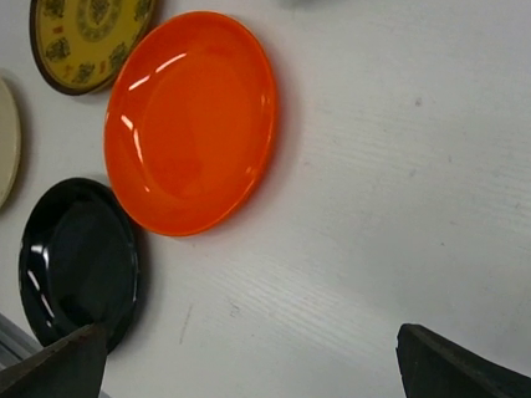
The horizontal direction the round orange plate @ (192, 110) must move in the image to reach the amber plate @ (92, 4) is left.
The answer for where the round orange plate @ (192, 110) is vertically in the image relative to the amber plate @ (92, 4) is down.
